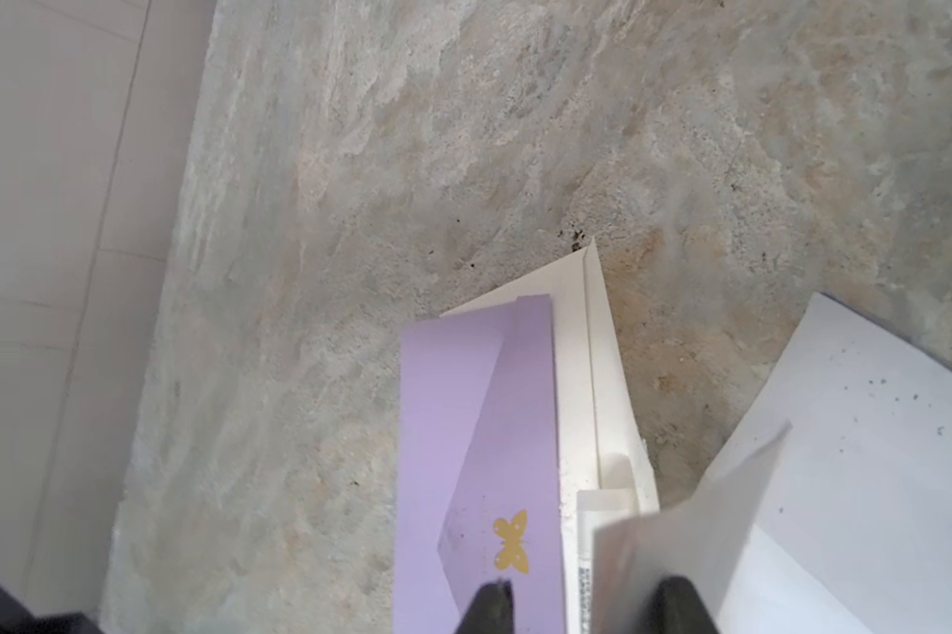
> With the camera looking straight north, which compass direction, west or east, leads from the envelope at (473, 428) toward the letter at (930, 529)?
east
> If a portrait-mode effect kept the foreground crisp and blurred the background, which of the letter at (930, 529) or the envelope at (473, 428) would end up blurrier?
the envelope
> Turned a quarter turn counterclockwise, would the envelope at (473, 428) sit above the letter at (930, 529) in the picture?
no
